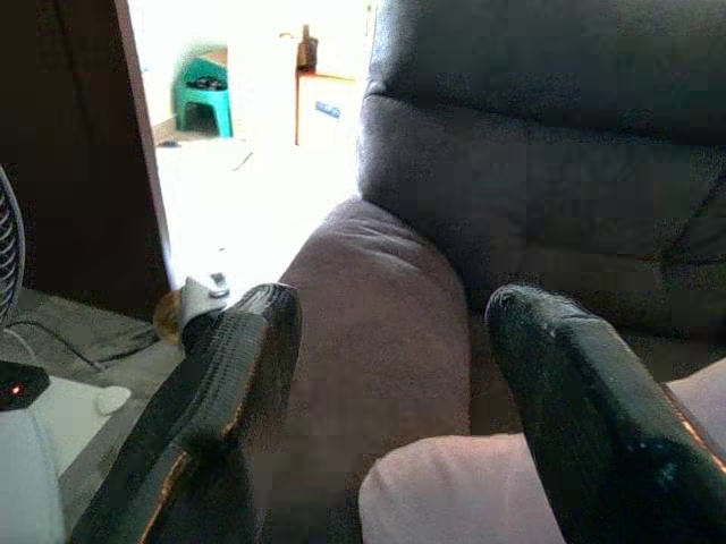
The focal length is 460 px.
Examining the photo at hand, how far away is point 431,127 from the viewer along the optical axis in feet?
2.33

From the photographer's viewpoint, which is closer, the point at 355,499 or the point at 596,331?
the point at 596,331

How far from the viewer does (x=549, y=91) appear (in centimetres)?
67.3

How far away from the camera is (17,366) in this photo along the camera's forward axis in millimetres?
662

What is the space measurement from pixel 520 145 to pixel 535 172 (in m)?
0.05

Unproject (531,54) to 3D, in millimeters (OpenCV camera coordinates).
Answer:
(235, -310, 655)

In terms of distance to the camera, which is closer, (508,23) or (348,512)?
(348,512)

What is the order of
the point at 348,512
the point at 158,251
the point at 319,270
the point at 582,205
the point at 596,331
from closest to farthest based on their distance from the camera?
the point at 596,331
the point at 348,512
the point at 319,270
the point at 582,205
the point at 158,251

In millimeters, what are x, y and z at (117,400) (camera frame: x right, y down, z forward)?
(-365, 192, 659)

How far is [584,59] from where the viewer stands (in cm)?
64.8

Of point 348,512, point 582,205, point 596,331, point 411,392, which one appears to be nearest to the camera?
point 596,331

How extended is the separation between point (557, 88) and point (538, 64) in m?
0.05

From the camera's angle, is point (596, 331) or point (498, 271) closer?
point (596, 331)

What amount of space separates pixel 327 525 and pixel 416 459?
92 millimetres

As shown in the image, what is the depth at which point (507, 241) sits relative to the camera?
2.357 feet

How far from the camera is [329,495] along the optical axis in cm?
34.8

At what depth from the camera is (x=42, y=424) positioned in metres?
0.61

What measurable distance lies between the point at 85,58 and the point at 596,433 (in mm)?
1109

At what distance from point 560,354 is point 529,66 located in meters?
0.70

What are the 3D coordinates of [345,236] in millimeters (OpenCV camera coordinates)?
(-33, -48, 668)

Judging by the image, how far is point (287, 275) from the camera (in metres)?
0.59

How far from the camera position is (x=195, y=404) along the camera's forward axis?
0.198ft

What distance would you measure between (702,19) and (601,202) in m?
0.27
